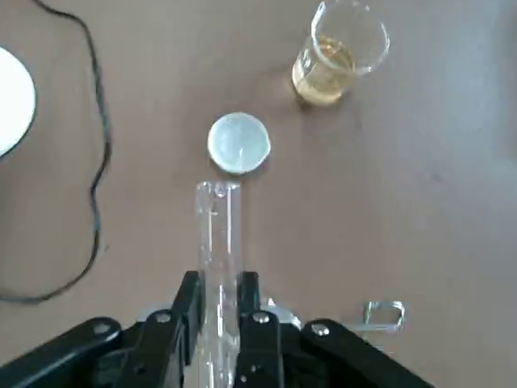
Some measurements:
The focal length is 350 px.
- What width must the gripper clear to close on the white dish? Use a full sentence.
- The white dish measures 0.069 metres across.
